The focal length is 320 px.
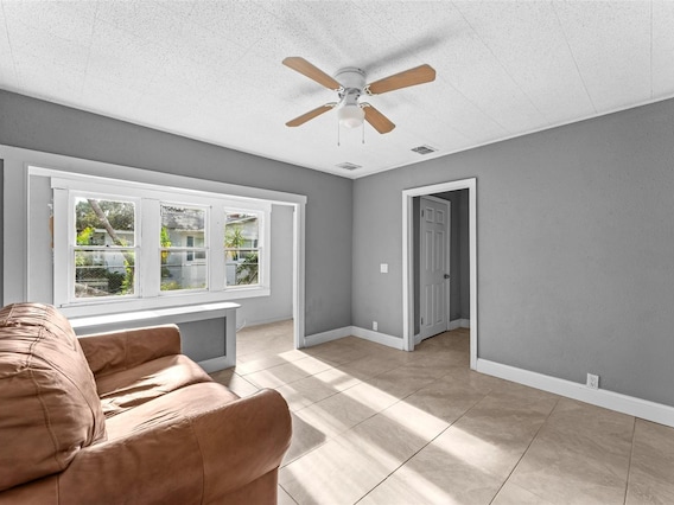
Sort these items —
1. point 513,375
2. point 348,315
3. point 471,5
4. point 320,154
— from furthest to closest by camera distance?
1. point 348,315
2. point 320,154
3. point 513,375
4. point 471,5

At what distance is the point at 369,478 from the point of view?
188 cm

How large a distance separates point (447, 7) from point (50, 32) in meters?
2.16

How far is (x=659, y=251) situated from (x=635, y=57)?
1.45 meters

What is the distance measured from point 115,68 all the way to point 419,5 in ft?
6.47

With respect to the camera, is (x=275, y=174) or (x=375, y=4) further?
(x=275, y=174)

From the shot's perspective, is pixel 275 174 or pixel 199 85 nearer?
pixel 199 85

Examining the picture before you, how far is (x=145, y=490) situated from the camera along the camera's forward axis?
0.99 metres

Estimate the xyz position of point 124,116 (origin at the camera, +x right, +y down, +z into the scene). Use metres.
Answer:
(-1.89, -1.21, 2.95)

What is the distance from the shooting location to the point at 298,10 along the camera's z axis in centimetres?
162

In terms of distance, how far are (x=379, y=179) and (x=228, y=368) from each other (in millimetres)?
3137

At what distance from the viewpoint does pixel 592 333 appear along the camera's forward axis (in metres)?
2.71

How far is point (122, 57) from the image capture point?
207 centimetres

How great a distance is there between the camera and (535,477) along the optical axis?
1.85 metres

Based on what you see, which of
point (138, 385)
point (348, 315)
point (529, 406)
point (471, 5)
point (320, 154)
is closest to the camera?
point (471, 5)

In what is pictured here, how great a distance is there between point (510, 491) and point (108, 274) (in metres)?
5.19

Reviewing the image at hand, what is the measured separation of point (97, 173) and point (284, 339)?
3096mm

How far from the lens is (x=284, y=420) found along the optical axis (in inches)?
50.9

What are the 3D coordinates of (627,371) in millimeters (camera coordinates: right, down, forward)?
(2371, 973, 2528)

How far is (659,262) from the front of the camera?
239 centimetres

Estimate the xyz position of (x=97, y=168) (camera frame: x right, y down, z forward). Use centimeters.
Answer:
(-207, -73, 289)

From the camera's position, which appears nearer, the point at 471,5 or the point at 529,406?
the point at 471,5

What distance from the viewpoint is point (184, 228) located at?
5.26 meters
